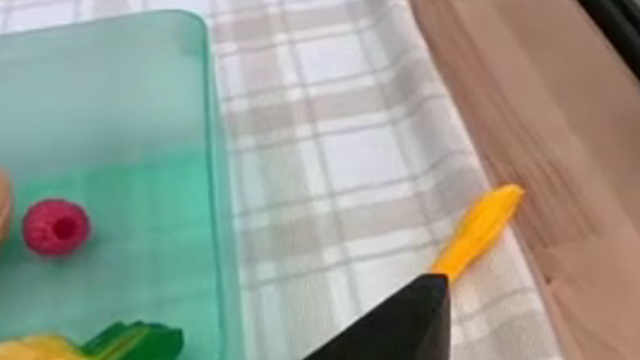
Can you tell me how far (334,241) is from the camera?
0.326m

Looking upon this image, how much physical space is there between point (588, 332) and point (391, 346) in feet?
0.715

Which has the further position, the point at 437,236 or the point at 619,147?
the point at 619,147

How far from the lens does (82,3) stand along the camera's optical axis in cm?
47.9

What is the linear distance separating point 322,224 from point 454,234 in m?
0.059

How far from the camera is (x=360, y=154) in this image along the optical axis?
1.175 feet

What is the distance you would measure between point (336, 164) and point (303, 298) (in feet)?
0.240

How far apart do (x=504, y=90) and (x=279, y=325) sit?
0.548ft

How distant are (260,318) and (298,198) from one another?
0.062 meters

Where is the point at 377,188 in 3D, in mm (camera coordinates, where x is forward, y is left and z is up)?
(342, -26, -4)

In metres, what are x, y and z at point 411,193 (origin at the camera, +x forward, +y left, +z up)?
(0.336, -0.040, -0.006)

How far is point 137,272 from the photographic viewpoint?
328 millimetres

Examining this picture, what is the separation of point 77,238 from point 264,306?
7.9cm

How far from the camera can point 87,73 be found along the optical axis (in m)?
0.353

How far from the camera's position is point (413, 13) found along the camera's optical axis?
0.441 metres

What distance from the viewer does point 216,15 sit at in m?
0.453

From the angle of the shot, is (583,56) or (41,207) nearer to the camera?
(41,207)

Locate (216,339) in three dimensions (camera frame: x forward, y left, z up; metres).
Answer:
(0.300, 0.036, -0.059)

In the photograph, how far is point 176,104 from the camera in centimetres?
36.2

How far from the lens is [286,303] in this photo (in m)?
0.309

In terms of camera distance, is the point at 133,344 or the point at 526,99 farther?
the point at 526,99

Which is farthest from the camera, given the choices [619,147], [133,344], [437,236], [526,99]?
[526,99]

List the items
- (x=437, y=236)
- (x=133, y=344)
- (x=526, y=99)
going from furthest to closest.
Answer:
(x=526, y=99), (x=437, y=236), (x=133, y=344)
